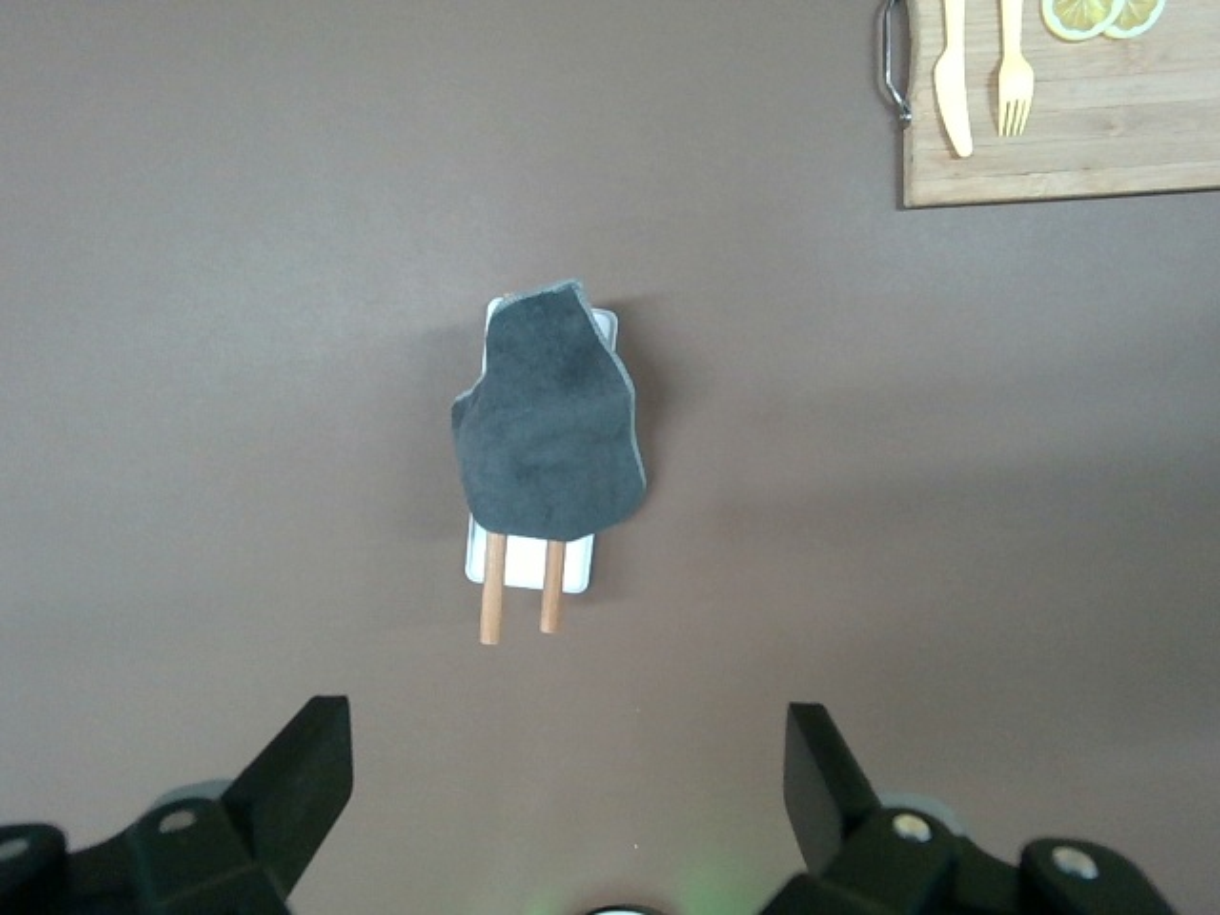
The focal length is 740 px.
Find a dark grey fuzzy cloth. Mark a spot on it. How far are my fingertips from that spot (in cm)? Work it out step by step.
Where the fingertips would meet: at (569, 745), depth ≈ 16.4 cm
Dark grey fuzzy cloth: at (544, 427), depth ≈ 48.1 cm
Ahead = object depth - fingertip depth = 48.1 - 16.4 = 31.7 cm
Right of the fingertips ≈ -3.6 cm
Down from the fingertips ≈ -8.7 cm
Straight-line distance = √(ahead² + right² + down²) = √(31.7² + (-3.6)² + (-8.7)²) = 33.1 cm
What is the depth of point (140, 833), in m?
0.105
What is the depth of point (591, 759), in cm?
67.3
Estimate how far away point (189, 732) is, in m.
0.665
